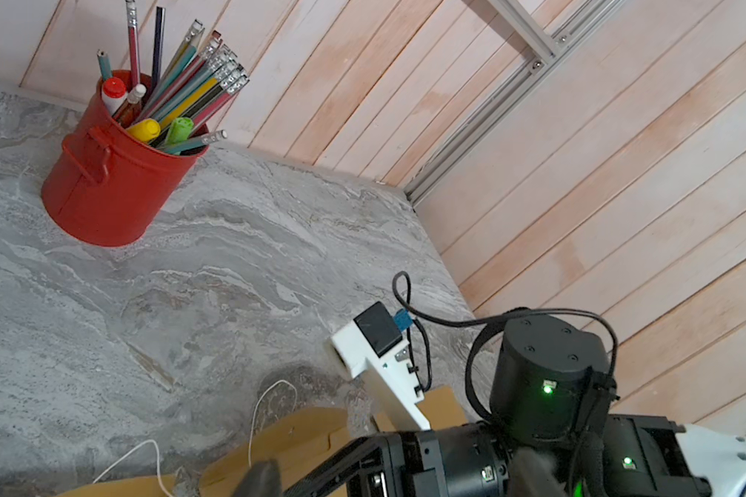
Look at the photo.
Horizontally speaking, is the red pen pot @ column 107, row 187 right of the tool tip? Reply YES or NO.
NO

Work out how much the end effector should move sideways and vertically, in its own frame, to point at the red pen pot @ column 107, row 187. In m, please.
left: 0.230 m; down: 0.090 m

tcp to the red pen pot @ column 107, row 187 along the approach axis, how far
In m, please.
~0.298 m

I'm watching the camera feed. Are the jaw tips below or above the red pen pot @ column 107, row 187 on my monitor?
below

